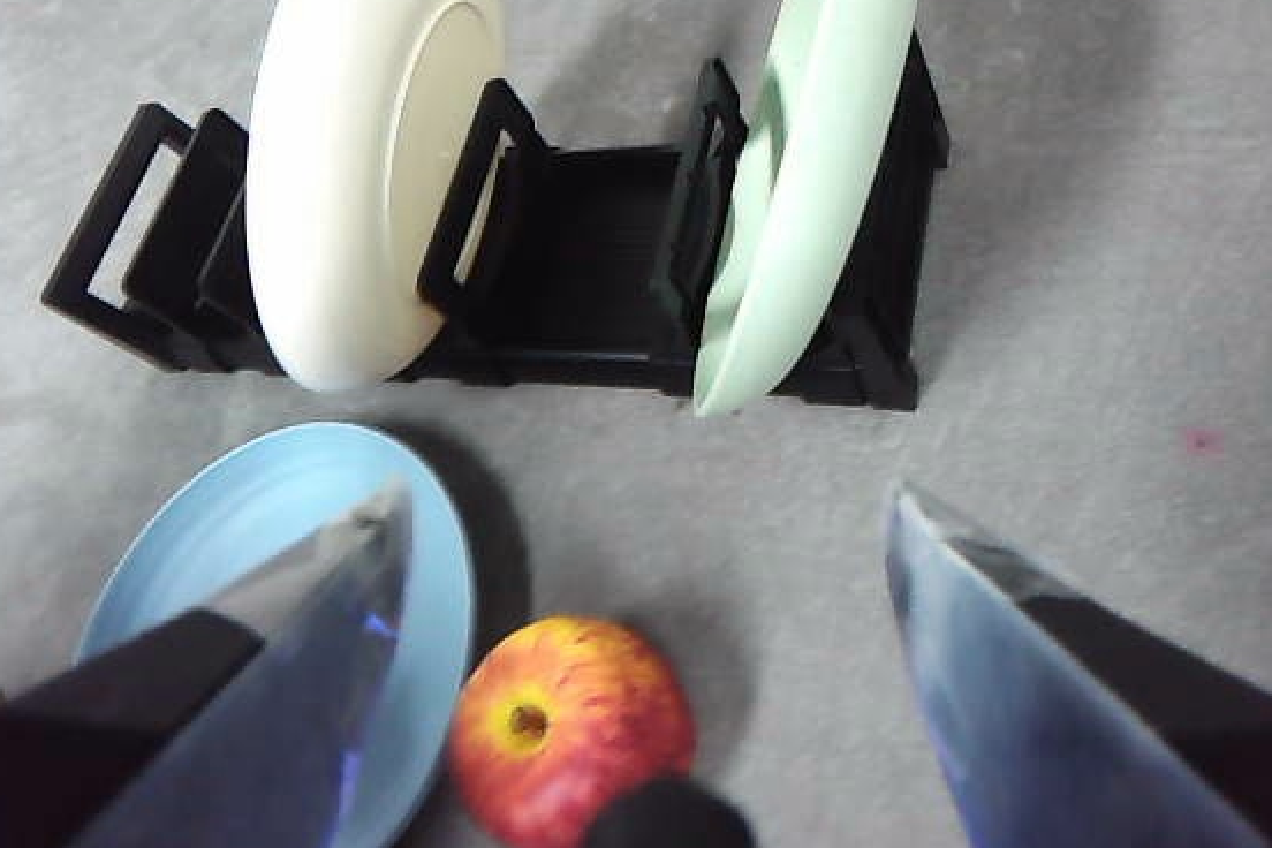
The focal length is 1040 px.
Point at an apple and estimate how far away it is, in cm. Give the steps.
Pixel: (572, 731)
Edge pixels: (462, 800), (660, 656)
Span in pixels = sqrt((660 - 462)^2 + (800 - 656)^2) = 245 px
Actual span ≈ 7.2 cm
Depth = focal length * actual span / span in pixels = 1040 * 7.2 / 245 = 30.6 cm
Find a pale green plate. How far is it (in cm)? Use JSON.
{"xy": [819, 109], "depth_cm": 25.0}
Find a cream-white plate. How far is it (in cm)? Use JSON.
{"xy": [369, 120], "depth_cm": 33.2}
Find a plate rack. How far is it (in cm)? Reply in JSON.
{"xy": [588, 259], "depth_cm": 46.4}
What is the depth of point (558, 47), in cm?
54.5
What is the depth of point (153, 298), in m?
0.49
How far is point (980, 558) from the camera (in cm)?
9.3
